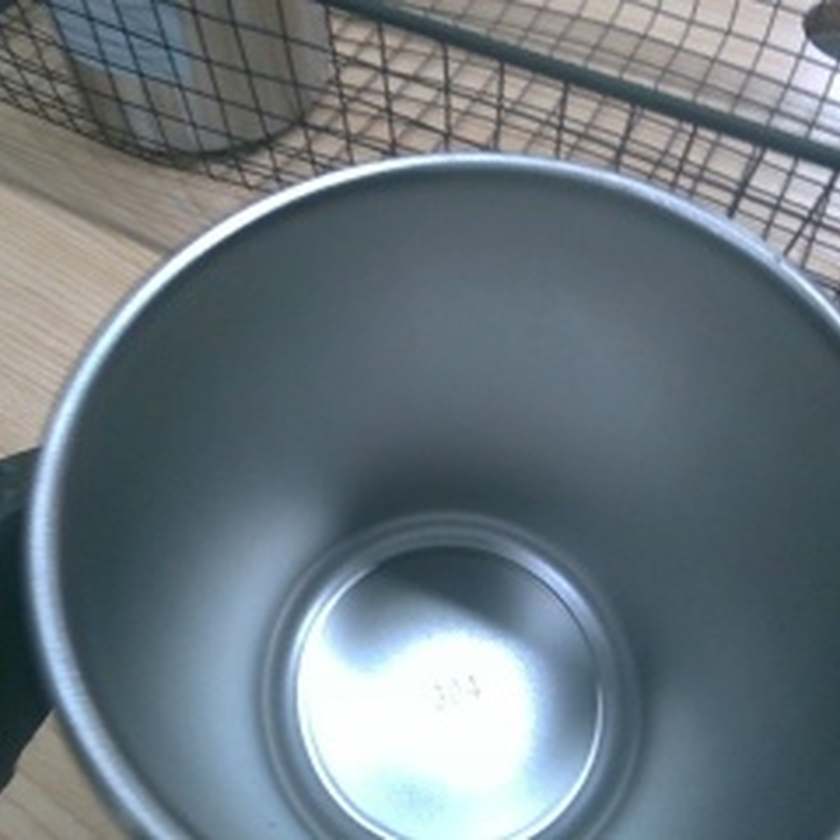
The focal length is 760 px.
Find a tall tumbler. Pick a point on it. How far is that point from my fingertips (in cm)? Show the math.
Where the fingertips would meet: pixel (464, 477), depth ~ 11.2 cm
Tall tumbler: pixel (201, 71), depth ~ 21.8 cm
Ahead = object depth - fingertip depth = 21.8 - 11.2 = 10.6 cm
Right of the fingertips ~ -6.7 cm
Down from the fingertips ~ -10.9 cm
Total distance = sqrt(ahead**2 + right**2 + down**2) = sqrt(10.6**2 + (-6.7)**2 + (-10.9)**2) = 16.6 cm
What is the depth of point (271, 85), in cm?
23.4
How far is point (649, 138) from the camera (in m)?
0.247
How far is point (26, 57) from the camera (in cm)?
27.9
